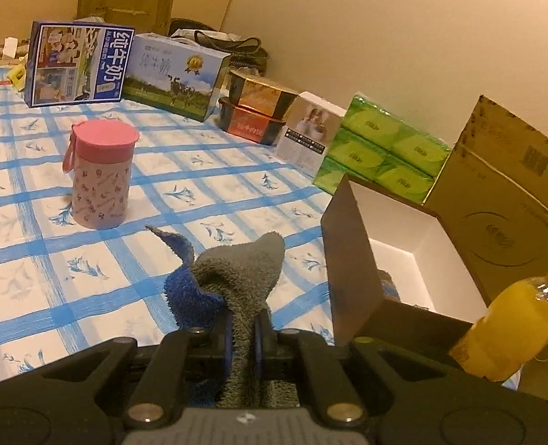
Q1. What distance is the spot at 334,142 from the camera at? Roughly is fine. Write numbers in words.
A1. eighty centimetres

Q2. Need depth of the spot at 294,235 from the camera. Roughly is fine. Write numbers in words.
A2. sixty-three centimetres

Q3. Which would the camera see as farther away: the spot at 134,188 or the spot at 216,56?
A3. the spot at 216,56

